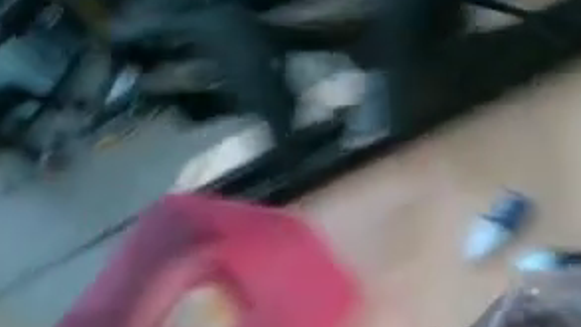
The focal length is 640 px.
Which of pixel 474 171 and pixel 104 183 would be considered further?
pixel 104 183

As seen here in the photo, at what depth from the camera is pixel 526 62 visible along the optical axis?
1.471 ft

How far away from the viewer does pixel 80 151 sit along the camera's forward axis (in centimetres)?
483.2

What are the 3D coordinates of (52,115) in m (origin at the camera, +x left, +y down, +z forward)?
(1.600, -0.303, 4.813)

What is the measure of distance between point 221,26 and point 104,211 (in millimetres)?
3560

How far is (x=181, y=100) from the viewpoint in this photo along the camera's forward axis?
305 mm

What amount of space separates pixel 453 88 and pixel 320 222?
0.150m

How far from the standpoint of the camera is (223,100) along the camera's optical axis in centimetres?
30.4

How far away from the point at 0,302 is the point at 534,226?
3.926 m

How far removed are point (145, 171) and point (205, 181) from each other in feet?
9.822

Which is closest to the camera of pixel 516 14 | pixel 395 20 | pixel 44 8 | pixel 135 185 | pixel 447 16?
pixel 395 20

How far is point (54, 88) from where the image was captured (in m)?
4.705

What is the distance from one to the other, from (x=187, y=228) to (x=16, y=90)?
4462 millimetres

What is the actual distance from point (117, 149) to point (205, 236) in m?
3.816

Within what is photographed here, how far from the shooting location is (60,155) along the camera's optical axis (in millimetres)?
4995

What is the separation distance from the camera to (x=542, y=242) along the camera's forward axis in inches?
13.64

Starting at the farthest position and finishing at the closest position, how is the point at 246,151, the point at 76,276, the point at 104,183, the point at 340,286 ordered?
the point at 104,183
the point at 76,276
the point at 246,151
the point at 340,286

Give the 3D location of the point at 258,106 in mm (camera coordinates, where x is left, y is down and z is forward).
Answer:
(10, -19, 232)

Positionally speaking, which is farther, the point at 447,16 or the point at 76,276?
the point at 76,276

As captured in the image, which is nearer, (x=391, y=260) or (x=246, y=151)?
(x=391, y=260)

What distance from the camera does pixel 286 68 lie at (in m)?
0.253

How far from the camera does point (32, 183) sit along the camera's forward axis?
5.112 meters

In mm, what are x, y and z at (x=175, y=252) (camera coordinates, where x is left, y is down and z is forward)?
(103, 83, 608)
